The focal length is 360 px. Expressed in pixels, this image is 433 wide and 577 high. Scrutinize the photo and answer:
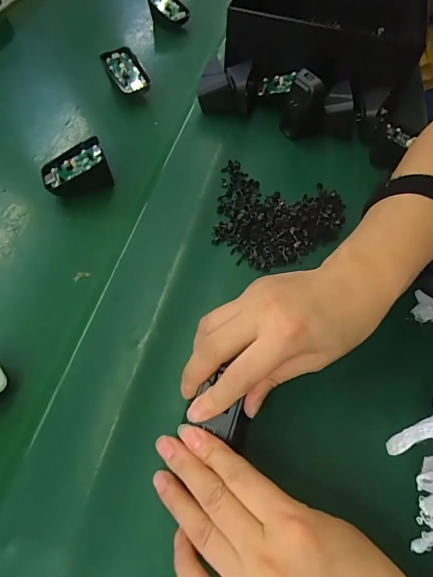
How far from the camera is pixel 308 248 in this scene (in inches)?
13.57

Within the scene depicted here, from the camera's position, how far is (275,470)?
0.249m

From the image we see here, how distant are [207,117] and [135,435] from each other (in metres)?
0.375

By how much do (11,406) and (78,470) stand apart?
0.069 metres

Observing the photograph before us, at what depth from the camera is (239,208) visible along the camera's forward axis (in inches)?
14.45

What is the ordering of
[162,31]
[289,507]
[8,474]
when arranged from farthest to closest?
[162,31] > [8,474] > [289,507]

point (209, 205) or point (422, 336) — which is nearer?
point (422, 336)

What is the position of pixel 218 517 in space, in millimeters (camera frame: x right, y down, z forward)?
(1, 122, 194)

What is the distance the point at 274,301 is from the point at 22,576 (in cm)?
21.6

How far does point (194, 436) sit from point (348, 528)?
9.7 centimetres

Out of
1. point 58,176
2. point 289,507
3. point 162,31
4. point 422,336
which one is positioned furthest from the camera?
point 162,31

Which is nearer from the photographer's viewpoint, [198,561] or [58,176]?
[198,561]

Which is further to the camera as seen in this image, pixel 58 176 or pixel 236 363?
pixel 58 176

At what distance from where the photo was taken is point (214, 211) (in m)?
0.368

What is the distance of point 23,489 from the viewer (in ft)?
0.768

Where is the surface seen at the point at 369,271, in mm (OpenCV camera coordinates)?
(100, -11, 235)

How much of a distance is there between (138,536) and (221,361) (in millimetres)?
123

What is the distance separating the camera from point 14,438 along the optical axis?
0.828ft

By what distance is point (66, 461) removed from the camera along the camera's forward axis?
24.9cm

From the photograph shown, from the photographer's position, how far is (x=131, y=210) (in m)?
0.402

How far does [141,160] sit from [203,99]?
0.105 metres

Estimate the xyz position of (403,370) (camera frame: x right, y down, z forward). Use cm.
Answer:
(14.8, 6.4, 28.6)

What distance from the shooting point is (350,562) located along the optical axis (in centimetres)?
17.0
